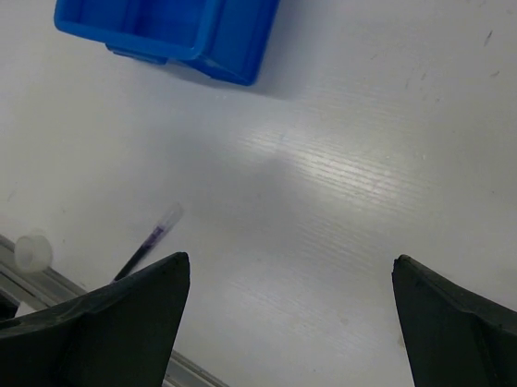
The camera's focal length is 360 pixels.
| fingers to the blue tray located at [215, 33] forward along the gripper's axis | 8 in |
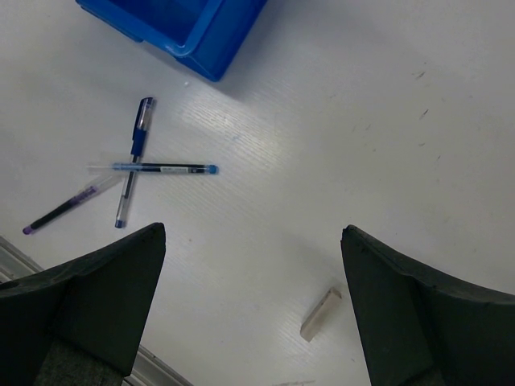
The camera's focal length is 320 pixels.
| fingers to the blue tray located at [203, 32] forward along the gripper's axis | 7 in |
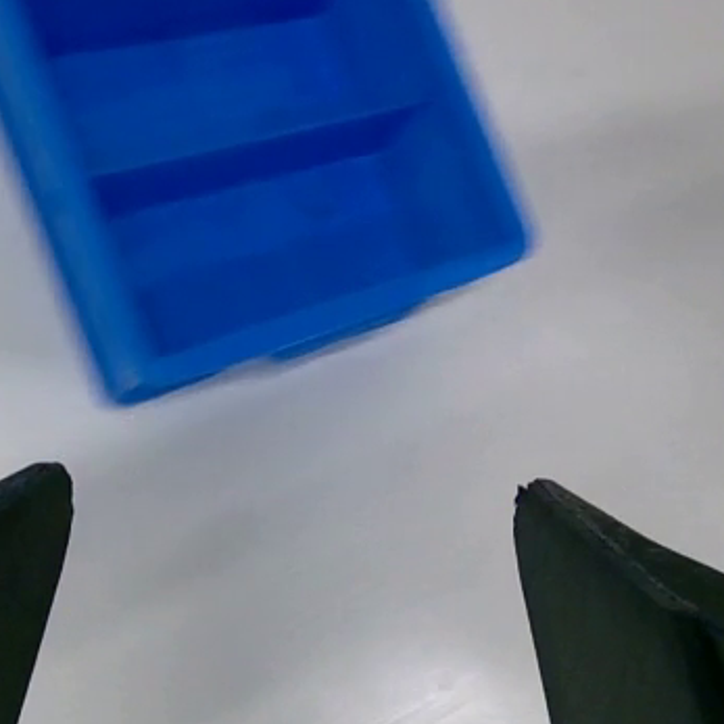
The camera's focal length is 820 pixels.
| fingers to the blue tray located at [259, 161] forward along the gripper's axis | 10 in |
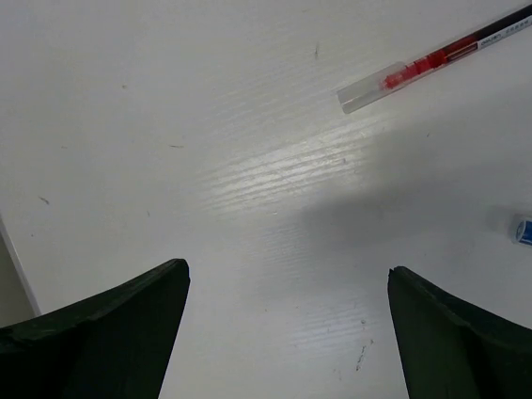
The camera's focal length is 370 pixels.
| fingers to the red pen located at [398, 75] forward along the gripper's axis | 5 in |
